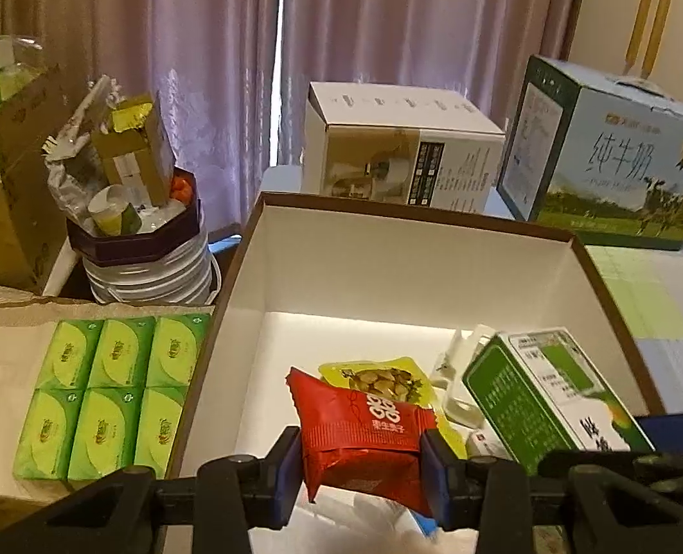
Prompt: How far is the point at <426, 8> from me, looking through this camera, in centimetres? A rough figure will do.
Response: 120 centimetres

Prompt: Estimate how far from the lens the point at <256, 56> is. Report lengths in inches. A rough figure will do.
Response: 49 inches

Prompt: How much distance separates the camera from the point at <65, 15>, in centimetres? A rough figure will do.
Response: 112 centimetres

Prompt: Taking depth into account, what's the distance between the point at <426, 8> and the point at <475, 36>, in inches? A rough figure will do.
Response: 6 inches

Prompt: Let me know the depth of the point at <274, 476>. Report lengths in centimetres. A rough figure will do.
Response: 10 centimetres

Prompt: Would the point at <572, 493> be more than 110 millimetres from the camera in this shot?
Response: no

